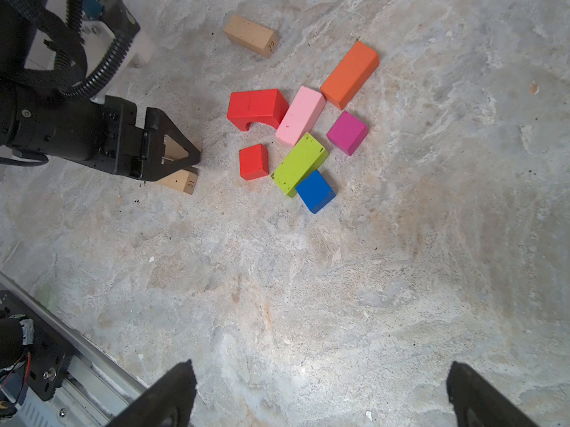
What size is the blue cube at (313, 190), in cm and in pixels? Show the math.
Real size ≈ 3.3 cm
Edge pixels: (305, 179), (325, 205)
Size in the image = √((325 − 305)² + (205 − 179)²) = 33 px
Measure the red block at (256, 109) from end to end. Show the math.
Real size ≈ 7.1 cm
Edge pixels: (227, 112), (288, 107)
Size in the image = √((288 − 227)² + (112 − 107)²) = 61 px
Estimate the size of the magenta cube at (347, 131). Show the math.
Real size ≈ 3.2 cm
Edge pixels: (337, 146), (357, 119)
Size in the image = √((357 − 337)² + (146 − 119)²) = 34 px
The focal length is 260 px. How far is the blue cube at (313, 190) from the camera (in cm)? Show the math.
Distance from the camera = focal length × real size ÷ size in the image = 260 × 3.3 ÷ 33 = 26.0 cm
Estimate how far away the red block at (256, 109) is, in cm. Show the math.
Distance from the camera = focal length × real size ÷ size in the image = 260 × 7.1 ÷ 61 = 30.3 cm
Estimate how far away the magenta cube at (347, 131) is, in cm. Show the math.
Distance from the camera = focal length × real size ÷ size in the image = 260 × 3.2 ÷ 34 = 24.5 cm
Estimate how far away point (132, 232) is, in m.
0.356
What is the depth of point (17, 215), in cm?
45.1
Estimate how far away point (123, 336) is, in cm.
33.4
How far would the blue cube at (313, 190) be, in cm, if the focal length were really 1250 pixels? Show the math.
Distance from the camera = focal length × real size ÷ size in the image = 1250 × 3.3 ÷ 33 = 125.0 cm
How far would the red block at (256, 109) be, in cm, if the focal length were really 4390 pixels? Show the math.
Distance from the camera = focal length × real size ÷ size in the image = 4390 × 7.1 ÷ 61 = 511.0 cm
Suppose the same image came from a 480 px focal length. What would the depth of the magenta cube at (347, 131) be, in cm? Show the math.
Distance from the camera = focal length × real size ÷ size in the image = 480 × 3.2 ÷ 34 = 45.2 cm
